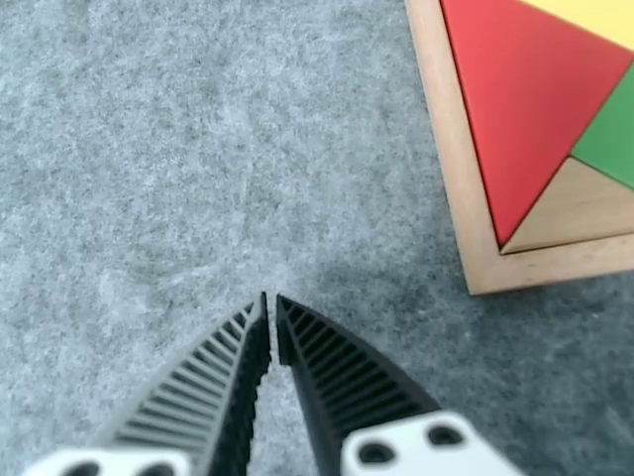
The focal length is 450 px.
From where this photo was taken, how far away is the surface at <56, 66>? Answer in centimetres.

about 18.9 centimetres

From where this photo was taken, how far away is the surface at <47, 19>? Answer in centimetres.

about 19.6 centimetres

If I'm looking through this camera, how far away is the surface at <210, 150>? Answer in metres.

about 0.164 metres

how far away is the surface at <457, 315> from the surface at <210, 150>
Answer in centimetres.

about 10.2 centimetres

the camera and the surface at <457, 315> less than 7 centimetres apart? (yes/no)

no

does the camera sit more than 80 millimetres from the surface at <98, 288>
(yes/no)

yes

